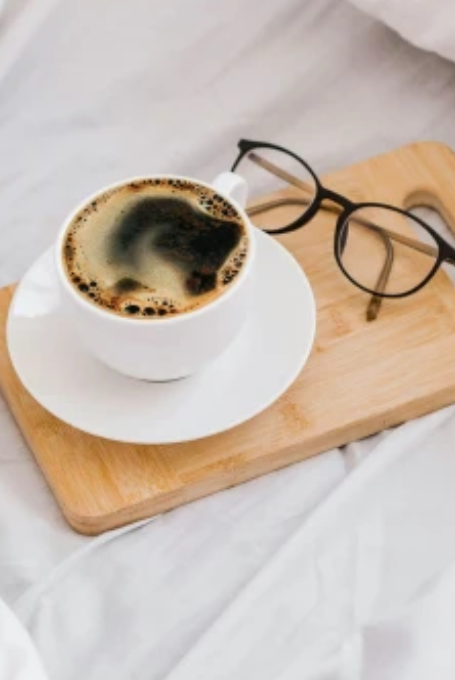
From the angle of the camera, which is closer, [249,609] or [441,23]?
[249,609]

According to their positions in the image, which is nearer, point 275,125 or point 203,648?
point 203,648

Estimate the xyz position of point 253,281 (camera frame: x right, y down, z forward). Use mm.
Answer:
(12, -27, 697)

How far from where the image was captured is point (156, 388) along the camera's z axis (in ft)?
2.30

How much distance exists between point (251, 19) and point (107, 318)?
0.29 m

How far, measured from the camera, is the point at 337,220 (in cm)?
78

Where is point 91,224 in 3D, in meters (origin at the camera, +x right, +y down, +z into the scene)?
(-0.06, -0.05, 0.70)

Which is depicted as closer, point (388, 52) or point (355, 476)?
point (355, 476)

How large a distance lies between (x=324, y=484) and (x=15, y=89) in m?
0.31

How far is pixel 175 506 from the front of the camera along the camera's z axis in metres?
0.69

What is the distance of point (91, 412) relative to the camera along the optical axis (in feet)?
2.27

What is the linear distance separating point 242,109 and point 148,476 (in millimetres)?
250

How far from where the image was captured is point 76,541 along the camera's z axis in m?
0.68

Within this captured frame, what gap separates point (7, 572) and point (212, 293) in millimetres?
154

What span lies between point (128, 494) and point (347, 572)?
0.10 m

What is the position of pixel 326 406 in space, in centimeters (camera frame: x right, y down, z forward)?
(5, 3, 71)

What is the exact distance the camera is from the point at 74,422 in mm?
685

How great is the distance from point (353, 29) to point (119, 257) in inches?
10.6

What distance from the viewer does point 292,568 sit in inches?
26.0

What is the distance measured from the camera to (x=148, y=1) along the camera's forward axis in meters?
0.87

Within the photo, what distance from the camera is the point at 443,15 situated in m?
0.80
